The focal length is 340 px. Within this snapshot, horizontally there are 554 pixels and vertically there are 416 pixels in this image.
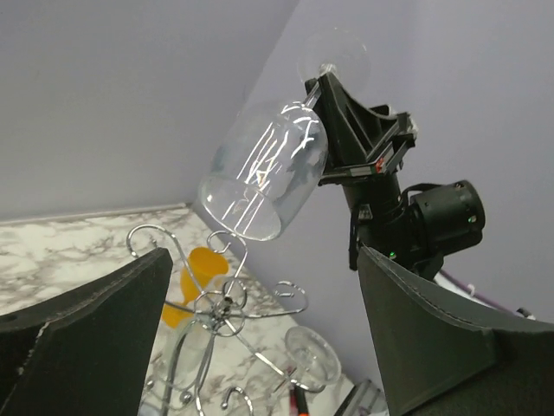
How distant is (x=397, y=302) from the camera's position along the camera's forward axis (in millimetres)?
102

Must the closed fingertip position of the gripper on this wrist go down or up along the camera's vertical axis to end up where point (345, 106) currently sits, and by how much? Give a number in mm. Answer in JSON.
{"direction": "up", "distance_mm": 112}

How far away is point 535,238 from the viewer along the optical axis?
66.2 centimetres

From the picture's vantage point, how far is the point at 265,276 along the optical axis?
1016mm

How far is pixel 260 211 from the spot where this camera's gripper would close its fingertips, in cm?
6.0

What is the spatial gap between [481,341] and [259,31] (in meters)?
0.931

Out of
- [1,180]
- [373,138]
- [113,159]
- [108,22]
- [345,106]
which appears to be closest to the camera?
[345,106]

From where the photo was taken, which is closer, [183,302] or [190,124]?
[183,302]

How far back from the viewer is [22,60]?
537 millimetres

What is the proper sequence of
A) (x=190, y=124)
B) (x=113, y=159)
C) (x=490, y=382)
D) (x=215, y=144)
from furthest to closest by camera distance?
1. (x=215, y=144)
2. (x=190, y=124)
3. (x=113, y=159)
4. (x=490, y=382)

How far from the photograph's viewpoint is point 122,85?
0.687 meters

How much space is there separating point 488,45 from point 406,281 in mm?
760

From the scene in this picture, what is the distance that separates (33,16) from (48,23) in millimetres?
22

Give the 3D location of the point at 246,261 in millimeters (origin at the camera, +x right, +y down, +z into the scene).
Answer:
(-104, 151, 1046)

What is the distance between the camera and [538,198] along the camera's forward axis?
65.0 centimetres

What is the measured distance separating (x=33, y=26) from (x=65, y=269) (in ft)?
1.423

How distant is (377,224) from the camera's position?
0.351 metres

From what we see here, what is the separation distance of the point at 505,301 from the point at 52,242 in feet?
3.143

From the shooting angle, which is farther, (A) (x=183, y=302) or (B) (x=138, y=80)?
(A) (x=183, y=302)

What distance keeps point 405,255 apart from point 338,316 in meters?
0.595

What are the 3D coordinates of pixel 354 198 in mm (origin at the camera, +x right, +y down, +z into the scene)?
(76, -14, 346)

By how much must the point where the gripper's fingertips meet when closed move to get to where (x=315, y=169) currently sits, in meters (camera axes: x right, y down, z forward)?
(0.030, -0.047, 0.077)

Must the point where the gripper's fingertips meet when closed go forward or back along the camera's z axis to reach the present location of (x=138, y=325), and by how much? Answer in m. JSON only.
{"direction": "back", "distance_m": 0.035}

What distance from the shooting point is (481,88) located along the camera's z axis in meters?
0.678

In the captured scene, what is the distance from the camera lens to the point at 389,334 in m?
0.110

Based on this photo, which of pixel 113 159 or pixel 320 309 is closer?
pixel 113 159

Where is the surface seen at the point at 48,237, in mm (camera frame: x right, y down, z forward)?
(-491, 54, 713)
